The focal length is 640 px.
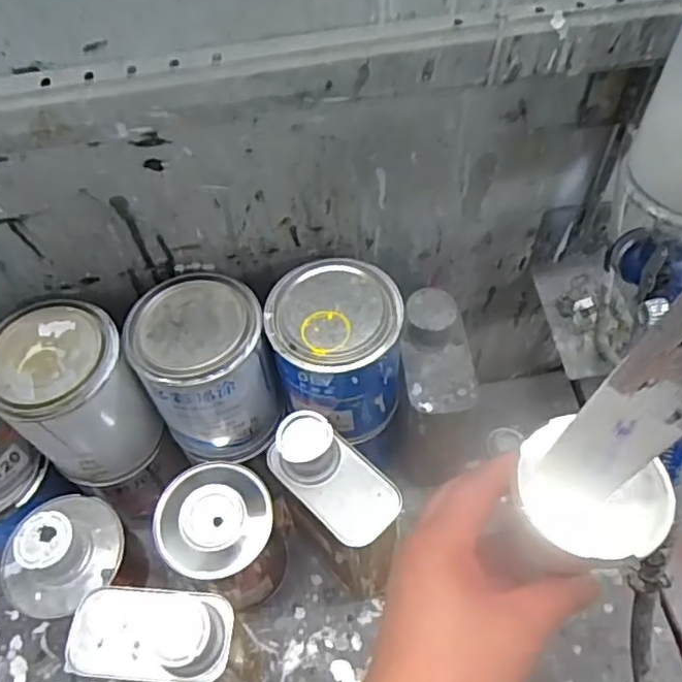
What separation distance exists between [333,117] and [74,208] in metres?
0.199

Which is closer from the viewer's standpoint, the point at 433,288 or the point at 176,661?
the point at 176,661

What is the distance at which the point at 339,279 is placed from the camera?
524mm

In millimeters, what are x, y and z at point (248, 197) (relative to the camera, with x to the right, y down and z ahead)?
(-70, -108, 486)

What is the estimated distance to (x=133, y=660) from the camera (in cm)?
45.4

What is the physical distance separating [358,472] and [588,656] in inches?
11.61

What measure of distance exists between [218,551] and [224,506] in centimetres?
3.7

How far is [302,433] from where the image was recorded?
0.505 m

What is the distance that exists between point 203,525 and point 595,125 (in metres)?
0.444

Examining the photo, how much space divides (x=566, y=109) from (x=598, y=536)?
0.320m

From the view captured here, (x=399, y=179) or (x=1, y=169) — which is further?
(x=399, y=179)

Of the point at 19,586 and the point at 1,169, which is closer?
the point at 1,169

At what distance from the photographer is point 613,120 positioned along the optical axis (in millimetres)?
481

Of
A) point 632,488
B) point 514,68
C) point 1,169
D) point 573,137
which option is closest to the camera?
point 632,488

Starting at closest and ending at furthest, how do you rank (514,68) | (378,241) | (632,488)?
1. (632,488)
2. (514,68)
3. (378,241)

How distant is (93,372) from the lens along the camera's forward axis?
0.487m

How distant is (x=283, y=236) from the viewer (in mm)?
527

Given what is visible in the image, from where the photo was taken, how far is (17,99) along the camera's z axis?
363mm

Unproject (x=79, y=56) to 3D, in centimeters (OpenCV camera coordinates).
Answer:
(-15.2, -16.6, 37.7)

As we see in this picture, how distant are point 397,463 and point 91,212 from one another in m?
0.414

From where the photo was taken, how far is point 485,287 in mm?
623

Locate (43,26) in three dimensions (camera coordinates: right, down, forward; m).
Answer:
(-0.166, -0.176, 0.361)

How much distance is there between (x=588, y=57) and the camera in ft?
1.305
